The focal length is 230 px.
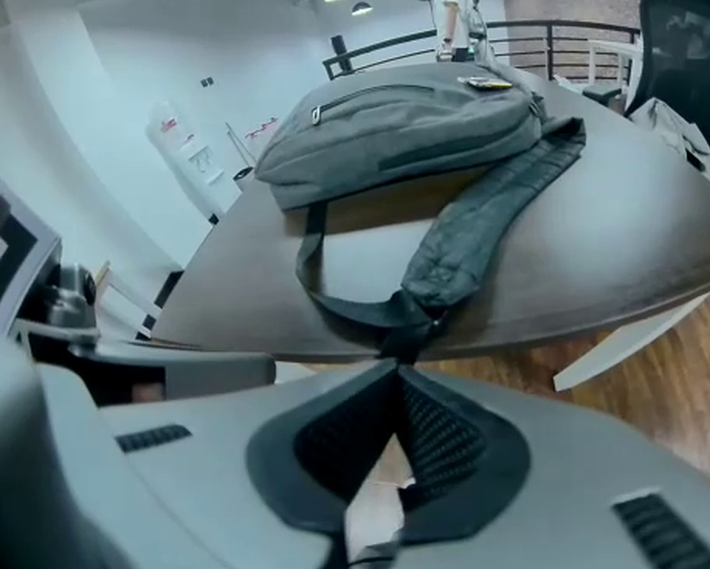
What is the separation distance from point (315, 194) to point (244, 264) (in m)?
0.131

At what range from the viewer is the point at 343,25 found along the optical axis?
2.964 meters

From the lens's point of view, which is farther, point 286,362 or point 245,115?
point 245,115

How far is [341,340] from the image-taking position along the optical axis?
188mm

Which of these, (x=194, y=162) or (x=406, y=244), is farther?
(x=194, y=162)

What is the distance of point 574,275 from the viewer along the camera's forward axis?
0.131 metres

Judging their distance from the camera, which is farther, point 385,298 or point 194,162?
point 194,162

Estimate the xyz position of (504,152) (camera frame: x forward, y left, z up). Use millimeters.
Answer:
(210, -175, 153)

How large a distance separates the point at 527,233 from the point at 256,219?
1.246 ft

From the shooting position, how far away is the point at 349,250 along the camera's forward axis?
0.796 ft

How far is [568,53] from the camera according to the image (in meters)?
1.291

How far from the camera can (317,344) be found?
195 millimetres

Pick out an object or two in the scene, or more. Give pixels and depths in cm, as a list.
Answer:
- bag (399,127): 21.4 cm
- strap (482,214): 18.6 cm

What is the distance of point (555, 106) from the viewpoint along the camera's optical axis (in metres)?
0.253

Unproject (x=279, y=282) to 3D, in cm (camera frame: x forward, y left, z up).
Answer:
(25.6, 8.1, 0.0)

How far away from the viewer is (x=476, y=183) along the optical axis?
0.711 feet

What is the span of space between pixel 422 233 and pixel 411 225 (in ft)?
0.056

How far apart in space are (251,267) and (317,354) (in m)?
0.161
